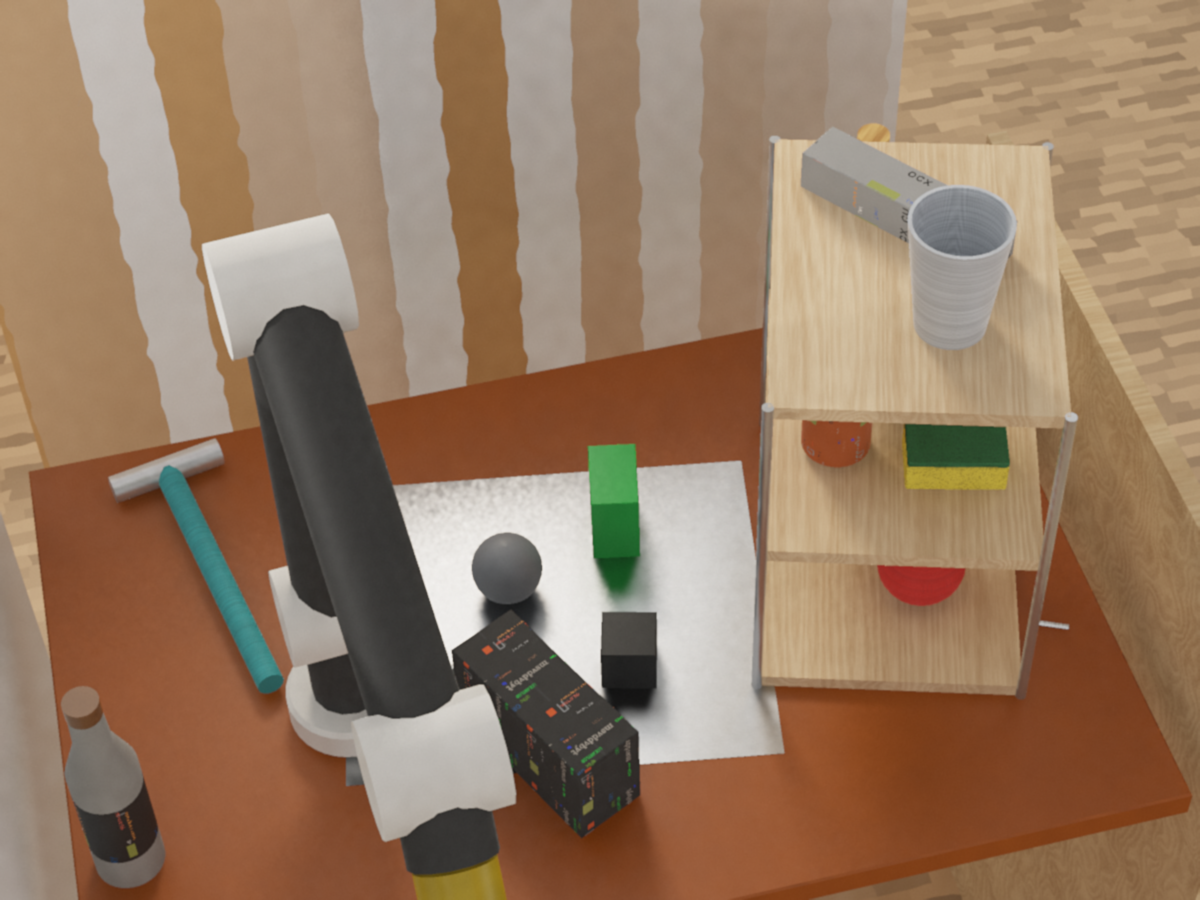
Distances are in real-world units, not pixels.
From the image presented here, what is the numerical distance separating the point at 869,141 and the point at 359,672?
80.5cm

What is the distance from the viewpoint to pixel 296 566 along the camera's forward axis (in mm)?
1963

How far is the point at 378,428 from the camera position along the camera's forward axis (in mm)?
2382

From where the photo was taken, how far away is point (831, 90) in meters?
2.525

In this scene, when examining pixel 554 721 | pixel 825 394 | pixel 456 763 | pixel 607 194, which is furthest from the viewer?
pixel 607 194

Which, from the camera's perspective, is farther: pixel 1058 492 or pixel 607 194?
pixel 607 194

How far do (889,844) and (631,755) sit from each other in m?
0.236

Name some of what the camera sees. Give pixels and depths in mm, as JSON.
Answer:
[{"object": "box", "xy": [553, 723], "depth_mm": 2022}, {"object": "hammer", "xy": [204, 547], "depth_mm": 2254}]

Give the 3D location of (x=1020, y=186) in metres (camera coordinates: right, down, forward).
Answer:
(0.360, -0.225, 2.046)

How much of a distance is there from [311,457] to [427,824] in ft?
0.884

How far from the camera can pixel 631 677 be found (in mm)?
2151

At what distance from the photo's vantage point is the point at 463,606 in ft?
7.320

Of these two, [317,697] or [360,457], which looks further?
[317,697]

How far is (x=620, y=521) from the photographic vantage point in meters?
2.225

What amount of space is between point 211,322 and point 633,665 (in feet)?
2.273

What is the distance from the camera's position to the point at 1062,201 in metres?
3.881

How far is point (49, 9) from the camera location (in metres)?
2.215

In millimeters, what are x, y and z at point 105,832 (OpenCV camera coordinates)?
(-408, 316, 1974)
